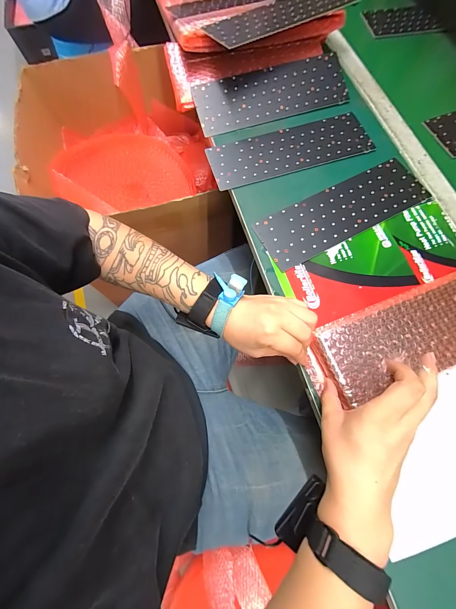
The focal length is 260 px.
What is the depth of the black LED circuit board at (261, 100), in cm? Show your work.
Edge pixels: (197, 112), (343, 76)
True span ≈ 27.6 cm
Span in the image = sqrt((343 - 197)^2 + (112 - 76)^2) = 150 px
Depth = focal length * true span / span in the image = 260 * 27.6 / 150 = 47.8 cm
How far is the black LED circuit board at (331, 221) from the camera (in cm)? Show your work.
Edge pixels: (266, 249), (413, 175)
True span ≈ 25.9 cm
Span in the image = sqrt((413 - 266)^2 + (249 - 175)^2) = 165 px
Depth = focal length * true span / span in the image = 260 * 25.9 / 165 = 40.8 cm
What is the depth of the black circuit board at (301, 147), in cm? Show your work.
Edge pixels: (211, 169), (365, 130)
True span ≈ 27.8 cm
Span in the image = sqrt((365 - 211)^2 + (169 - 130)^2) = 159 px
Depth = focal length * true span / span in the image = 260 * 27.8 / 159 = 45.5 cm
